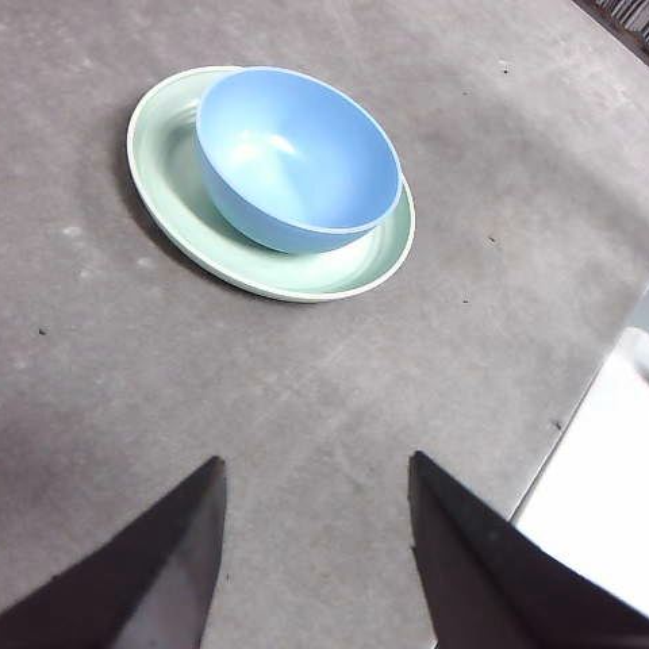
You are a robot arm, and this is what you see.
Suppose a robot must pull the plate located at (168,150), not push it, so it lines up with the image centre. Which side of the plate located at (168,150) should the gripper hold, right or left?
Options: left | right
right

In a left-right mirrored copy of this photo, which side shows the plate located at (168,150), left or right?
Options: left | right
right

